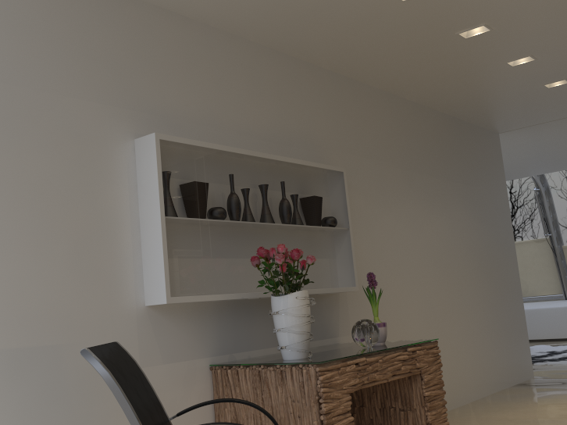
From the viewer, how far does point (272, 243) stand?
4382mm

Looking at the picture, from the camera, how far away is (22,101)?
327 centimetres

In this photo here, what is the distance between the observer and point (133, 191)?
375cm

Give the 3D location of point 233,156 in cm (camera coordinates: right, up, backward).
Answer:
(-30, 34, -422)

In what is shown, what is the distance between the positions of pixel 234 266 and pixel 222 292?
19 centimetres

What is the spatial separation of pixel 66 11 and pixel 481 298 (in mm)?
5297

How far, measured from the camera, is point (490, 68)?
19.7ft

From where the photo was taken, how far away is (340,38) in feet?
16.3

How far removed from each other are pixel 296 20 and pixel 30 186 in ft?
7.15

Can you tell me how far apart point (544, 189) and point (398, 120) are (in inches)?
301

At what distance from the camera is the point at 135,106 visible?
152 inches

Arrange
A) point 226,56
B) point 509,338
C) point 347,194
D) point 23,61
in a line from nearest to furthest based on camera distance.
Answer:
point 23,61
point 226,56
point 347,194
point 509,338

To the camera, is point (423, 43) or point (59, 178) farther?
point (423, 43)

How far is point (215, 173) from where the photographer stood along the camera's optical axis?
4056mm

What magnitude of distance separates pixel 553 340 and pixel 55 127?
12137 millimetres

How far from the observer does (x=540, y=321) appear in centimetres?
1321

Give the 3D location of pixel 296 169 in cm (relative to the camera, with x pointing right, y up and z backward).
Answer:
(9, 29, -472)

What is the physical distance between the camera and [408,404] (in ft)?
14.7

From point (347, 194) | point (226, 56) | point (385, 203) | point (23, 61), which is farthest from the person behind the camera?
point (385, 203)

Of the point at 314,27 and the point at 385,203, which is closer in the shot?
the point at 314,27

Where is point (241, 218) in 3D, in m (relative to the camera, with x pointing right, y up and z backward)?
(-0.25, -0.04, -4.18)

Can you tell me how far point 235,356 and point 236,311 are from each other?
0.27m

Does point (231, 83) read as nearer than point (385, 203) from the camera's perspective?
Yes
